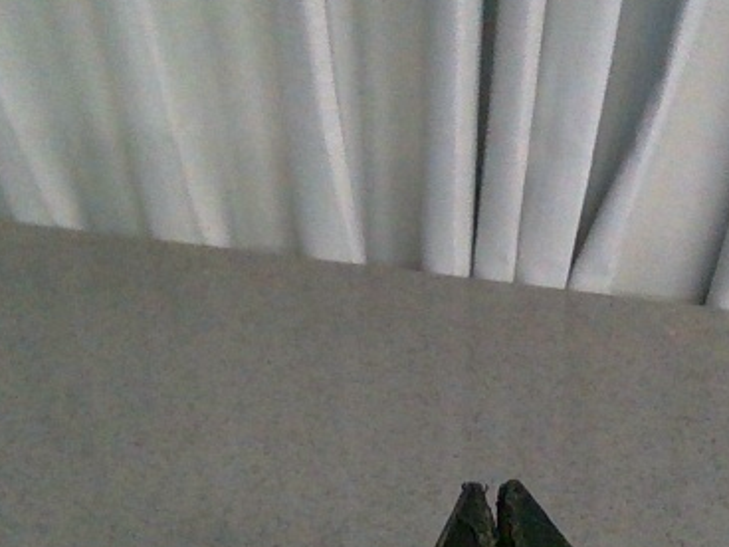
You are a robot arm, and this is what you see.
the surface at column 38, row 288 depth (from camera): 0.624 m
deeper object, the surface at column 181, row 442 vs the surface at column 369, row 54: the surface at column 369, row 54
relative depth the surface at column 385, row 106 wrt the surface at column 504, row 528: 0.496 m
